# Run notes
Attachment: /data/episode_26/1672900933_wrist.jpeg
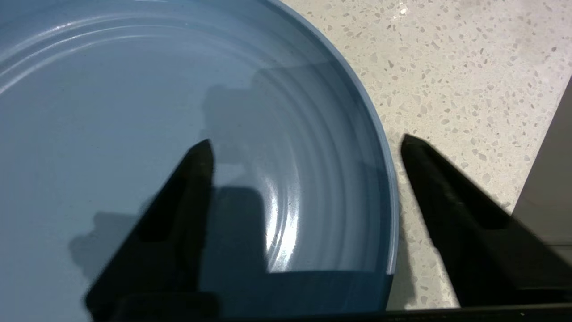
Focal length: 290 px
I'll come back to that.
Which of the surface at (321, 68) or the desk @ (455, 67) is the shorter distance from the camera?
surface at (321, 68)
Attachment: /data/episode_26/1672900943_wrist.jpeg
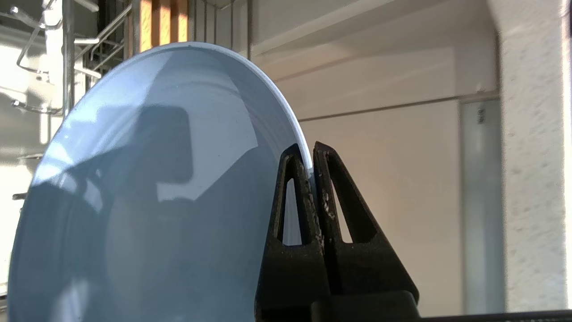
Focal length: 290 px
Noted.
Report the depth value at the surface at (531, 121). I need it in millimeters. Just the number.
227
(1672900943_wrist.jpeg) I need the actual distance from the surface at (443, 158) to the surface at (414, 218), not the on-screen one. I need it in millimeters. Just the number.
71
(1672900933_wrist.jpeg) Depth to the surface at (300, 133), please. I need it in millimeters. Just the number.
137
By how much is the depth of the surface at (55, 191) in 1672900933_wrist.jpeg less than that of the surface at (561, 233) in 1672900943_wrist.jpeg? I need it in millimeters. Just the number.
88
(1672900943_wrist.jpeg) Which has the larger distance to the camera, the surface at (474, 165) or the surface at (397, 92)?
surface at (397, 92)
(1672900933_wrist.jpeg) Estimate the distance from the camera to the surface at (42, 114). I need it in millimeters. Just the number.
136
